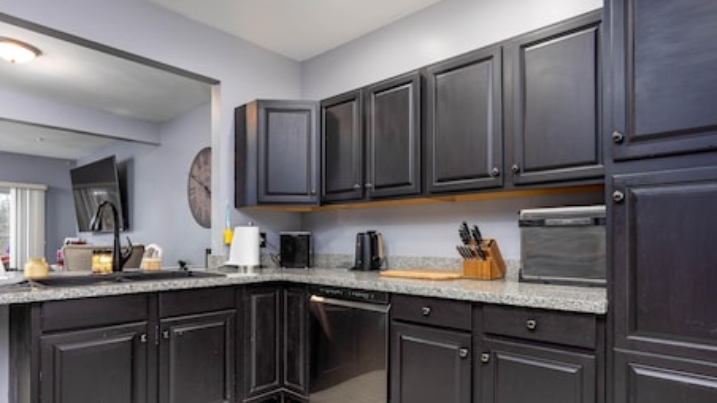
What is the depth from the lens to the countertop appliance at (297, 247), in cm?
339.1
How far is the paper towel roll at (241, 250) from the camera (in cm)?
290.4
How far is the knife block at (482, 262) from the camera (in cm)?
246.7
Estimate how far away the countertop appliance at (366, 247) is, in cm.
309.6
